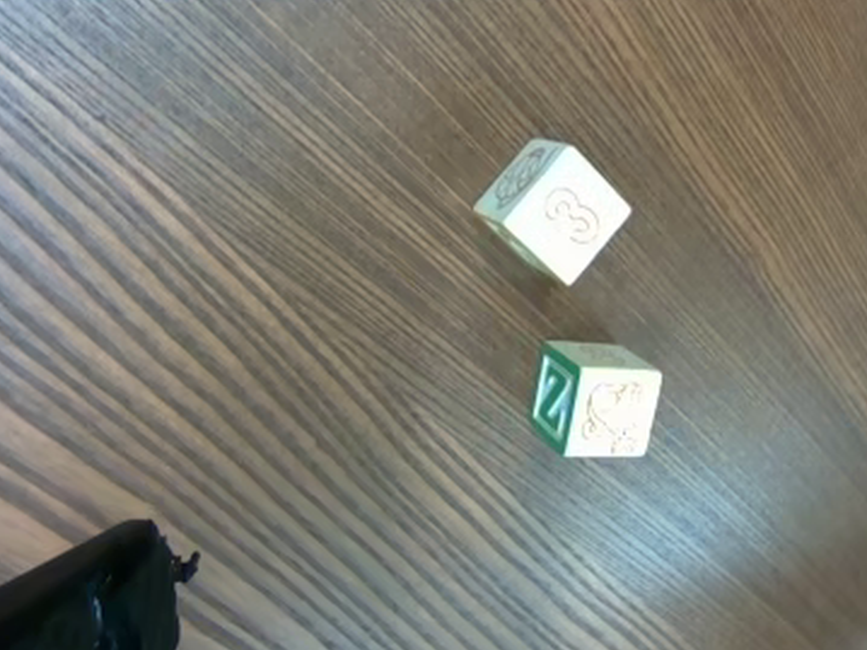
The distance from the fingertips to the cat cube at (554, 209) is 14.0 cm.
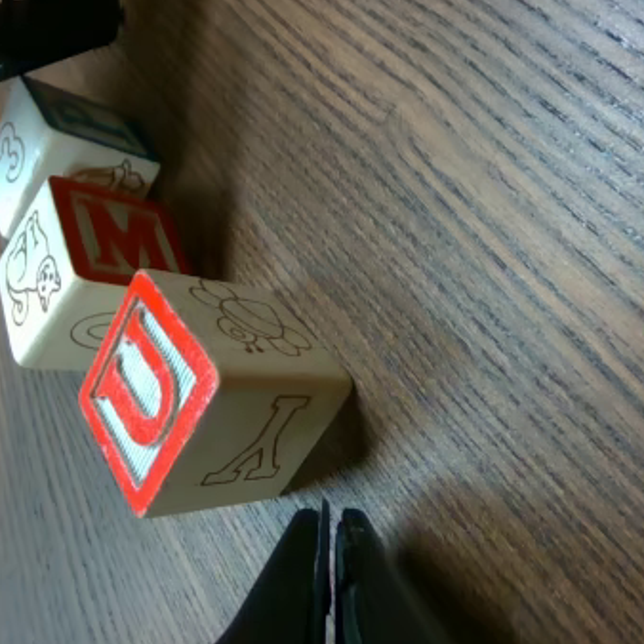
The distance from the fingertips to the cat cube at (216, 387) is 3.0 cm.
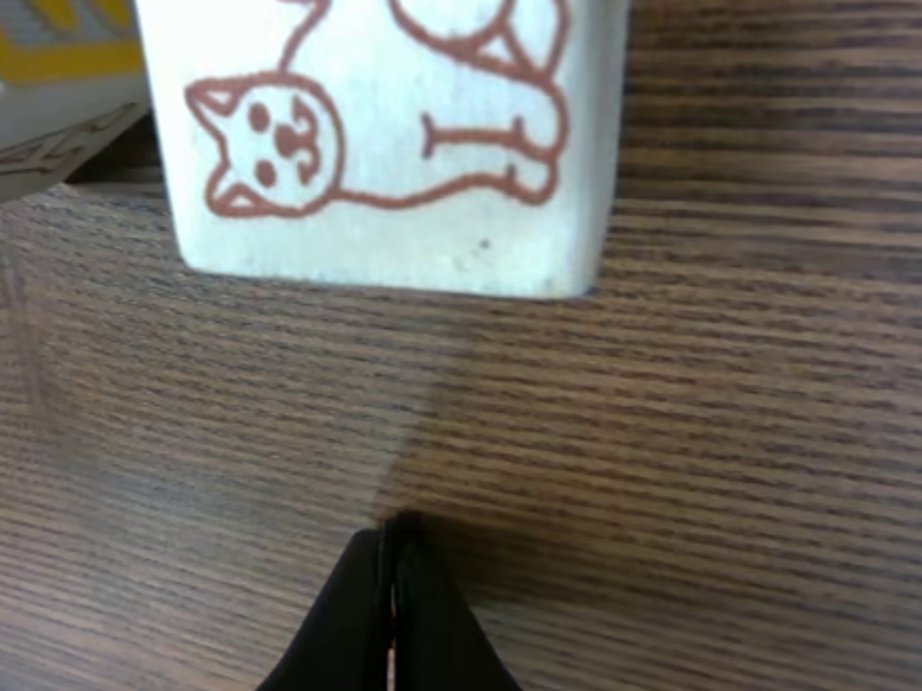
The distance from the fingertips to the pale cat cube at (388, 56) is 7.3 cm.
